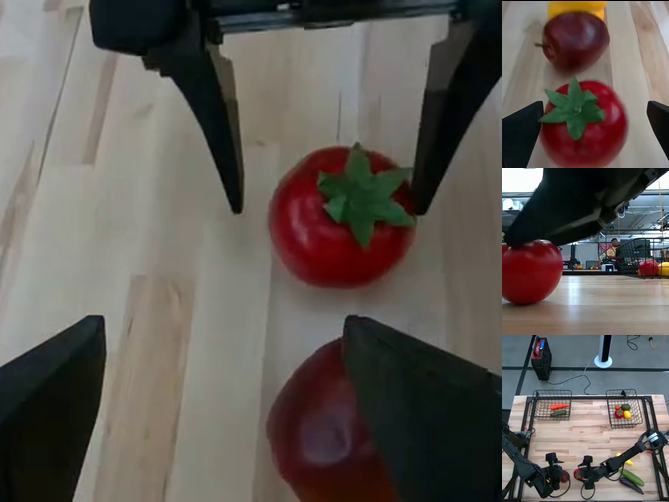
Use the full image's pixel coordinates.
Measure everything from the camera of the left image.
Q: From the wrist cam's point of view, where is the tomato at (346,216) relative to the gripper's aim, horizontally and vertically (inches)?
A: The sideways and vertical offset from the gripper's axis to the tomato at (346,216) is 2.3 in right and 0.2 in up.
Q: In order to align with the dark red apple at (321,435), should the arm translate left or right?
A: Compared with the jaws, the dark red apple at (321,435) is off to the right.
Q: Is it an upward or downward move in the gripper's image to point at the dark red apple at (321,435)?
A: Pointing the TCP at the dark red apple at (321,435) means moving it in the image down.
